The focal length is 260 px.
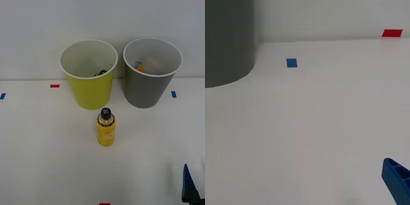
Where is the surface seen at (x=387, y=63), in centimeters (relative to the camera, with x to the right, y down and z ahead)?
(15.1, -7.5, 50.0)

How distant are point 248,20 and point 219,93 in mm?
123

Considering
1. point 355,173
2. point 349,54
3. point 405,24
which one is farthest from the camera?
point 405,24

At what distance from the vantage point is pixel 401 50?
552 millimetres

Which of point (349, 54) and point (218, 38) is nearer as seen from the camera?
point (218, 38)

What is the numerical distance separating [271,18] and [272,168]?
361 mm

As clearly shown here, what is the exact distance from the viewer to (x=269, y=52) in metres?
0.522

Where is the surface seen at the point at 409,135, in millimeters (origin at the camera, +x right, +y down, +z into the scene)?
(128, 41, 337)

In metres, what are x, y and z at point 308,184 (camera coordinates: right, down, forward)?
(0.001, 0.084, 0.268)

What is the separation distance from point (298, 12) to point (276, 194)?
400 millimetres

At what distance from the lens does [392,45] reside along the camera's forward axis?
0.570m

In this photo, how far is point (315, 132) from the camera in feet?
1.092

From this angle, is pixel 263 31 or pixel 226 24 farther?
pixel 263 31

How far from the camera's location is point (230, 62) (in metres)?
0.399

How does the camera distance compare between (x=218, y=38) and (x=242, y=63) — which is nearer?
(x=218, y=38)

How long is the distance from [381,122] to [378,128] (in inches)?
0.61

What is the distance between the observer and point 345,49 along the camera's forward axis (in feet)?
1.792

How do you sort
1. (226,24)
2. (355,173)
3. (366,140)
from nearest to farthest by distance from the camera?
1. (355,173)
2. (366,140)
3. (226,24)

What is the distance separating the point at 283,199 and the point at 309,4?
0.411 metres

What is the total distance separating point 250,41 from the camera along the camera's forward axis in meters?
0.422

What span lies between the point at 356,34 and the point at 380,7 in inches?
2.96

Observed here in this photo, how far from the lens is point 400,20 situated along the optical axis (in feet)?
1.930

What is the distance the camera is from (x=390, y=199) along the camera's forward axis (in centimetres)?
26.0
